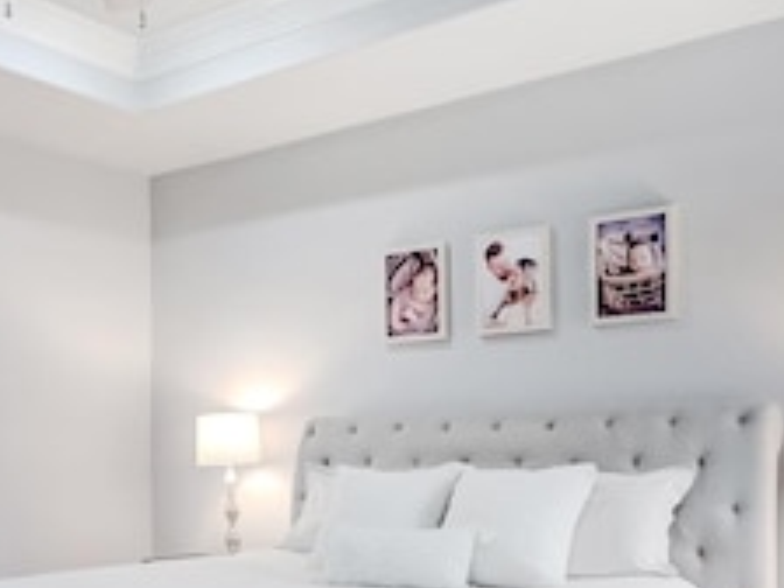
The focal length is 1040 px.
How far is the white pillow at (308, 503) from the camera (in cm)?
427.0
